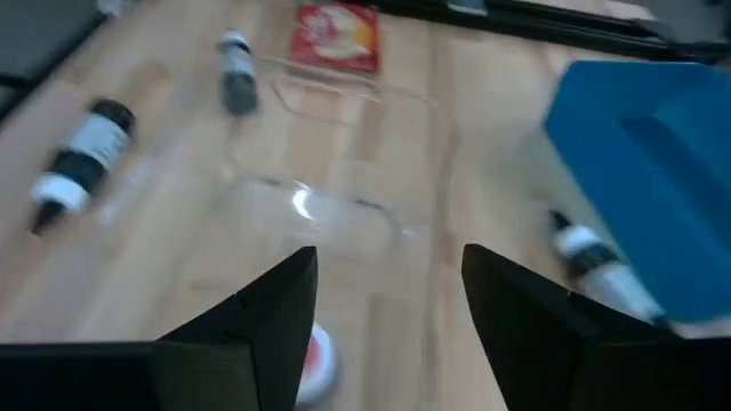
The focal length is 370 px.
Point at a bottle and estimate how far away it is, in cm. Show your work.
Location: (89, 154)
Edge pixels: (33, 232), (123, 105)
Size in the image = √((123 - 33)² + (232 - 105)²) = 156 px
Physical size ≈ 11.7 cm
Distance from the camera = focal length × physical size / size in the image = 370 × 11.7 / 156 = 27.8 cm
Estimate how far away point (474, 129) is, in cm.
38.7
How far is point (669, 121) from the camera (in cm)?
43.0
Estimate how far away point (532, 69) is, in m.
0.47
